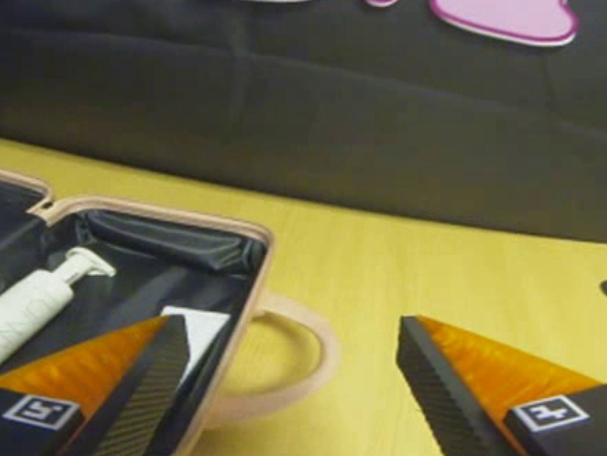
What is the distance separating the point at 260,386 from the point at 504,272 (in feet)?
1.117

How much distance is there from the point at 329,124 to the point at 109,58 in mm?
276

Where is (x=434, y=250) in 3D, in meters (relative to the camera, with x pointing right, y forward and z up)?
(0.161, 0.499, -0.033)

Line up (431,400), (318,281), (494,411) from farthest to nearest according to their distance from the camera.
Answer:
(318,281) → (431,400) → (494,411)

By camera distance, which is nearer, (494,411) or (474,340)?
(494,411)

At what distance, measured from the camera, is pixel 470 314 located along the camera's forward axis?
40.6 centimetres

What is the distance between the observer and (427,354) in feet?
0.396

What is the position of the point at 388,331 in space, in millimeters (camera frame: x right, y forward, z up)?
(80, 375, -111)

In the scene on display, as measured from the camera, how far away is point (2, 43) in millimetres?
371

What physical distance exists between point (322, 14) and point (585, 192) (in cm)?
43.4

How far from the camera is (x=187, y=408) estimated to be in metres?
0.209

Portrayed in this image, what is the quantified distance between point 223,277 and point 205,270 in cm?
1.8

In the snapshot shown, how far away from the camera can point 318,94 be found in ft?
1.390

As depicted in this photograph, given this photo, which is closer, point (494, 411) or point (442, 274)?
point (494, 411)

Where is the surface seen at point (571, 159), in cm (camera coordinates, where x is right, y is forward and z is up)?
(34.5, 44.0, 8.9)

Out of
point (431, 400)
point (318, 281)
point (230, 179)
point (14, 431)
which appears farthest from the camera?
point (230, 179)

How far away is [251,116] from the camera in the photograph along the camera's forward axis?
1.490 ft

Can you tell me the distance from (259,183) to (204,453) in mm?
380

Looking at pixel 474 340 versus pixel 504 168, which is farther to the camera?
pixel 504 168

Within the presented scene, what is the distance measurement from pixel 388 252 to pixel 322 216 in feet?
0.328

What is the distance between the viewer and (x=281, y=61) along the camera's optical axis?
40.0cm

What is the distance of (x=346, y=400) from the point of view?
0.298m

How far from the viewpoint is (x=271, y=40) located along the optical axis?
1.256 ft
